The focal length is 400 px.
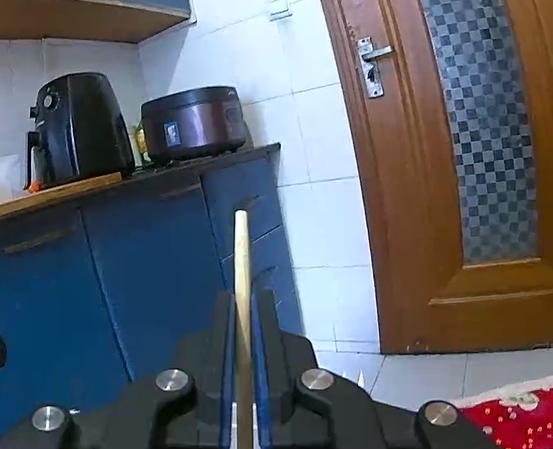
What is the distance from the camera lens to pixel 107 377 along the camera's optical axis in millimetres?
703

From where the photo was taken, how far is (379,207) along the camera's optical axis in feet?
3.992

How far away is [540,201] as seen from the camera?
100.3 centimetres

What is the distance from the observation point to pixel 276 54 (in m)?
1.247

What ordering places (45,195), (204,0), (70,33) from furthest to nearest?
1. (204,0)
2. (70,33)
3. (45,195)

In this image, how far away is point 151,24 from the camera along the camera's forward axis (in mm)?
1279

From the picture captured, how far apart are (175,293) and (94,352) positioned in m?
0.256

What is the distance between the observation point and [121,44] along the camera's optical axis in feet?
4.553

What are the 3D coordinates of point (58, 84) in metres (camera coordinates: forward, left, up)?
(0.839, 0.532, 0.340)

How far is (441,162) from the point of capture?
1.104 meters

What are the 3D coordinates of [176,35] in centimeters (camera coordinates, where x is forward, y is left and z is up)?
(138.1, 37.4, 72.3)

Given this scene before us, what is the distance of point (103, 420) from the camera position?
0.226 ft

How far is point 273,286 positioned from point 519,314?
2.689 ft

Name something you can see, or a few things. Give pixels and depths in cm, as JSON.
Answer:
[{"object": "cooker", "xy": [195, 126], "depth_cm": 110.6}, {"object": "air fryer", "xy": [81, 132], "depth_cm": 86.0}]

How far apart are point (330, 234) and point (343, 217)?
0.258 feet

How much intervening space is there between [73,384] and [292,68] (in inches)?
43.07

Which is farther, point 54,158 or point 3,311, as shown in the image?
point 54,158

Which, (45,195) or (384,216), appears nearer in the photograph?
(45,195)
